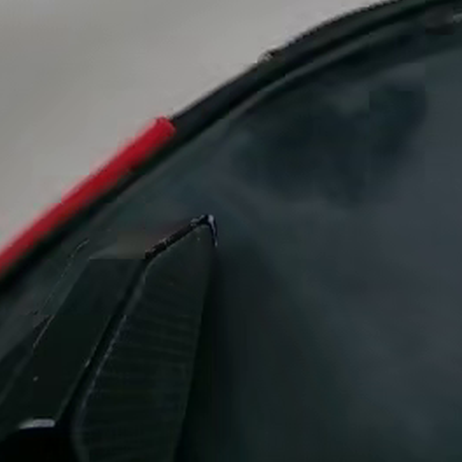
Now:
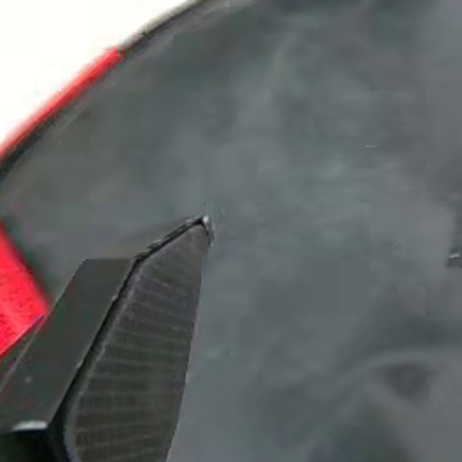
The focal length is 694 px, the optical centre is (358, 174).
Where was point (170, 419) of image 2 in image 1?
on the gripper
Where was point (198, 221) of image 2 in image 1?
on the gripper
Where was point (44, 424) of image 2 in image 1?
on the gripper
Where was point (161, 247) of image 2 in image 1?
on the gripper
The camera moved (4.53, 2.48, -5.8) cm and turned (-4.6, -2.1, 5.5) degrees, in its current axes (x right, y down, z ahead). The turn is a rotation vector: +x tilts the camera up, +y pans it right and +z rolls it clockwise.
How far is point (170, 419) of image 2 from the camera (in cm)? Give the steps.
Match in image 1: it moves with the camera, so can't triangulate
Depth by eye ≈ 8.5 cm
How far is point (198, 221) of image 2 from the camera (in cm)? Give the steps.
Match in image 1: it moves with the camera, so can't triangulate
Depth by eye ≈ 10.2 cm
